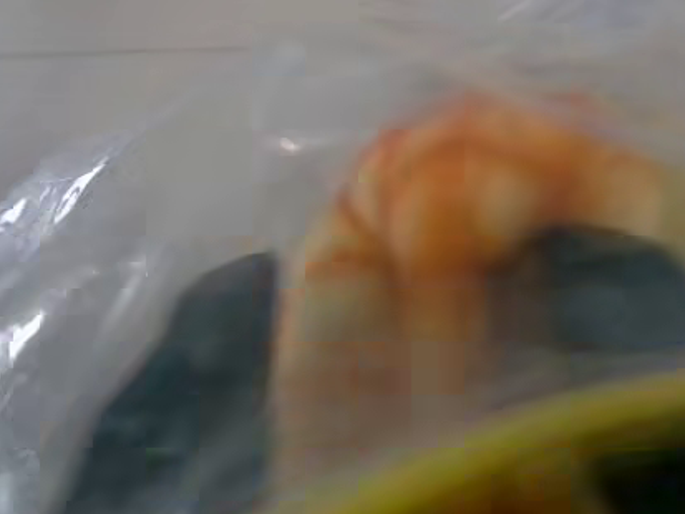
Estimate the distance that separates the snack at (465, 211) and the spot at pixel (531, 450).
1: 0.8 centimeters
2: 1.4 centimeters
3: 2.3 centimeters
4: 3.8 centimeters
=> 4
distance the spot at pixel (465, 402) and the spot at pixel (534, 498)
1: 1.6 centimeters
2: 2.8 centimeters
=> 1
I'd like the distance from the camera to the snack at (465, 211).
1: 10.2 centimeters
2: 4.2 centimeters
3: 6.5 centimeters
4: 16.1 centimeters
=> 1
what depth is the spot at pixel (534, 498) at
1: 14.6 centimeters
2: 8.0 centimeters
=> 2
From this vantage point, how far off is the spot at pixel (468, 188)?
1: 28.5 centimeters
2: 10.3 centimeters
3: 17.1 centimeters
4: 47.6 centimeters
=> 2
